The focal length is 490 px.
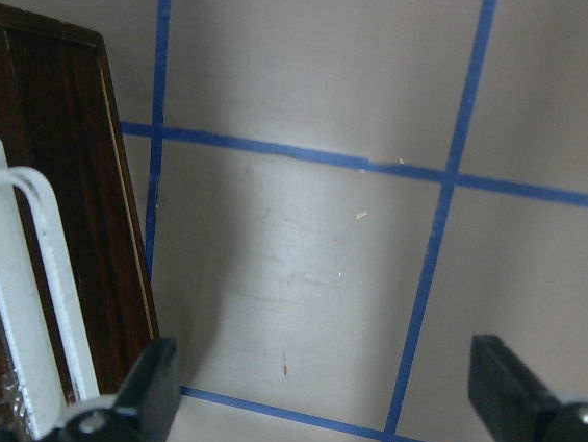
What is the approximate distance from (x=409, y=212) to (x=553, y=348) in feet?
0.529

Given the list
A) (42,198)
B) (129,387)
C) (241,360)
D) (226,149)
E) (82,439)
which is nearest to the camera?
(82,439)

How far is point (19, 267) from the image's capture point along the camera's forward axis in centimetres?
26.7

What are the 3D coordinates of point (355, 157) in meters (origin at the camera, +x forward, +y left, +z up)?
(0.381, -0.048, 0.049)

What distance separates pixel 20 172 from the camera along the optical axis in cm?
25.2

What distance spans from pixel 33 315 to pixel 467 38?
33.7cm

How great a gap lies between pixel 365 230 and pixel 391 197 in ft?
0.111

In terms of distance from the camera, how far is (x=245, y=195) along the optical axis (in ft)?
1.316

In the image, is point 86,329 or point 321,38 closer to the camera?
point 86,329

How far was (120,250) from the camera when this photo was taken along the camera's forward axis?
0.387 metres

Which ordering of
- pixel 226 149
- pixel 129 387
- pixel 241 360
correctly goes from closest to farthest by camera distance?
pixel 129 387 → pixel 226 149 → pixel 241 360

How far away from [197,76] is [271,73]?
2.33 inches

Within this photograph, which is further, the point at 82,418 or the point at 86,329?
the point at 86,329

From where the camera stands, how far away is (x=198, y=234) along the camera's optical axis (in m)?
0.415

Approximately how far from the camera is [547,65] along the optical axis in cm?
34.6

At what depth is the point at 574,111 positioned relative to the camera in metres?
0.350

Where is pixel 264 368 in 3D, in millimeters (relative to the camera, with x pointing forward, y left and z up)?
(436, 26, -133)

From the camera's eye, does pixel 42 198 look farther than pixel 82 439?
Yes

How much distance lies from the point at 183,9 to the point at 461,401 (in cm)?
39.2

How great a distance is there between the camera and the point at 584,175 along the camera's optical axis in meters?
0.359

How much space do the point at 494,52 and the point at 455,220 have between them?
124mm

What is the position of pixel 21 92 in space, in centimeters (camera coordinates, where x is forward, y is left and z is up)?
(29.2, 16.5, 7.8)

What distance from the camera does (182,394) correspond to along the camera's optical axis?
456mm
